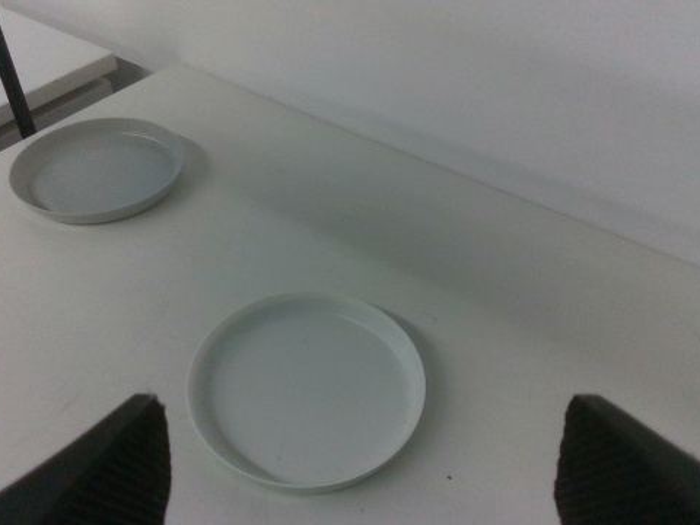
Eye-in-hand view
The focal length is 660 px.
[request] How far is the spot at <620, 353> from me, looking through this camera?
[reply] 570 mm
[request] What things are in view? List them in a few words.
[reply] Two shallow dishes, white surface, wall, dark gripper fingers
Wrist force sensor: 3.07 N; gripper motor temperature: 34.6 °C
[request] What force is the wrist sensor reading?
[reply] The wrist force sensor reads 3.07 N.
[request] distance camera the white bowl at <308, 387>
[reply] 524 mm
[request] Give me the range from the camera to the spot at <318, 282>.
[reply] 621 mm
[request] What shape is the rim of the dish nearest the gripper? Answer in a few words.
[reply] Round, like a circle
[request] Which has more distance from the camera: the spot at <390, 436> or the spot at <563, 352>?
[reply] The spot at <563, 352>
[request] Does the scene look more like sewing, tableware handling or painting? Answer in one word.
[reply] Tableware handling
